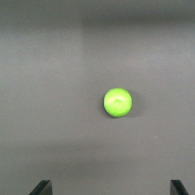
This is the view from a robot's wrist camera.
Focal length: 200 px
How wide does the hand have to open to take the apple seen at [118, 102]? I need it in inches.
roughly 3.0 inches
Camera-to-apple seen at [118, 102] range? I need it in inches.
roughly 20.3 inches
